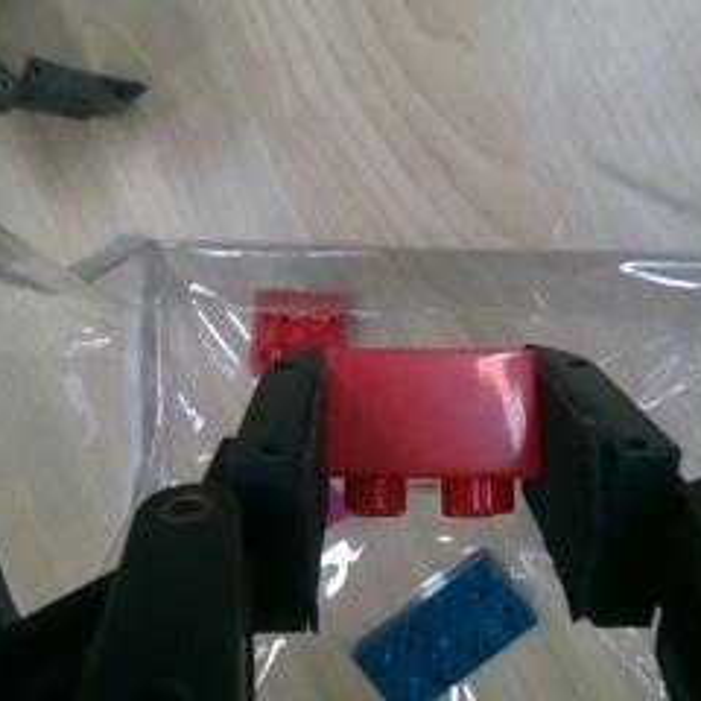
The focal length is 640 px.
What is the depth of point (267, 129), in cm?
24.2
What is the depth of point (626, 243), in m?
0.232
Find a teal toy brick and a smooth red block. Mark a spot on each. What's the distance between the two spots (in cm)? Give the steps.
Teal toy brick: at (465, 620), depth ≈ 23.2 cm
Smooth red block: at (299, 316), depth ≈ 22.5 cm
Offset in the image plane ≈ 12.6 cm
Depth offset = 23.2 - 22.5 = 0.7 cm
Straight-line distance = sqrt(offset in the image plane^2 + depth offset^2) = sqrt(12.6^2 + 0.7^2) = 12.6 cm
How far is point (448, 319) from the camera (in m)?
0.238
